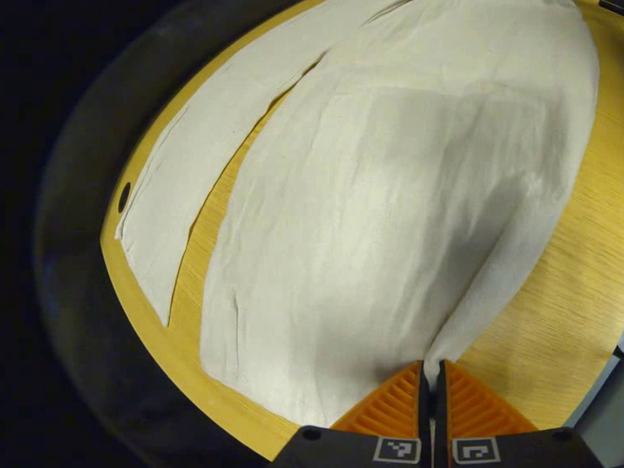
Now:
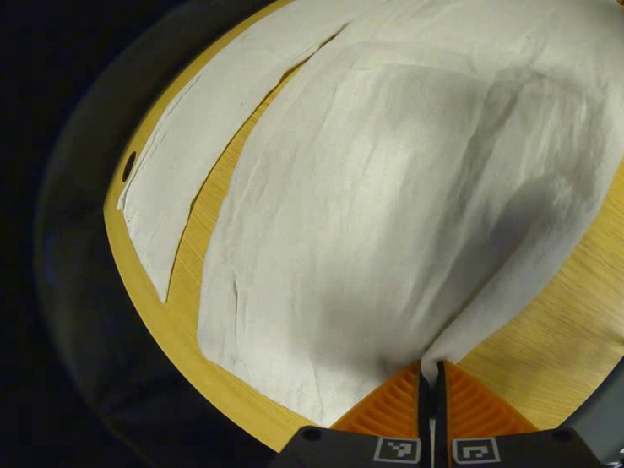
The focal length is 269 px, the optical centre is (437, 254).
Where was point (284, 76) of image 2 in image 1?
[271, 104]
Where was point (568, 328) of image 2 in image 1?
[559, 313]
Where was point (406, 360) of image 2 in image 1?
[405, 360]
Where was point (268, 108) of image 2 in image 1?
[259, 136]
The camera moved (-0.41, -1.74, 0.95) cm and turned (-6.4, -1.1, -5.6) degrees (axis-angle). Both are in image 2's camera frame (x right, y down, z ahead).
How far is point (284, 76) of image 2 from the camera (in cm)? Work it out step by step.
Match in image 1: (271, 104)
Lens distortion: too large to triangulate
Depth by eye ≈ 15.3 cm
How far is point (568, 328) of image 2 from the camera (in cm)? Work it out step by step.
Match in image 1: (559, 313)
Lens distortion: too large to triangulate
Depth by eye ≈ 13.5 cm
